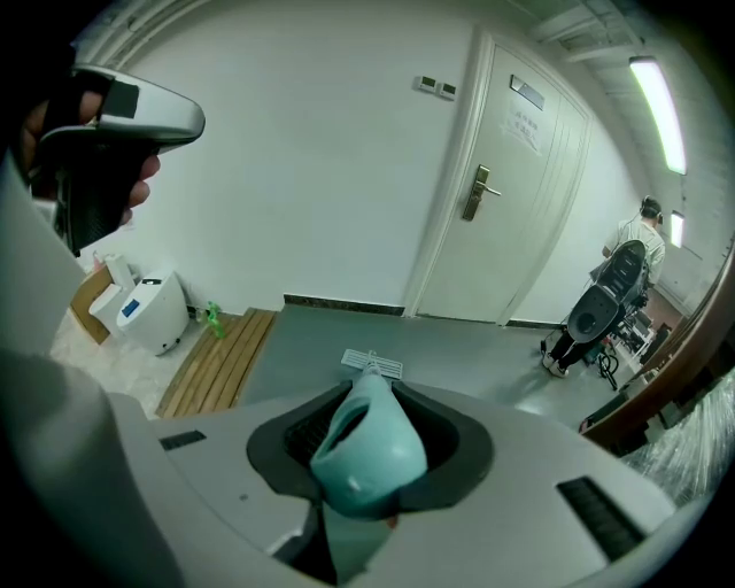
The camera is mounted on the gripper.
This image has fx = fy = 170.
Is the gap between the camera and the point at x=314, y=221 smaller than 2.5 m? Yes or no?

yes

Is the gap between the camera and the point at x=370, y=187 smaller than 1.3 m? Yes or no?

yes

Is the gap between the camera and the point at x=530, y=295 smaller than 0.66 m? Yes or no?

no

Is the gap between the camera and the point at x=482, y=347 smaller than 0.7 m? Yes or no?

no

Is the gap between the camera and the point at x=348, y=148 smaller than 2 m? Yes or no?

yes

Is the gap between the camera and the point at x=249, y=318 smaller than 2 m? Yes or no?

yes

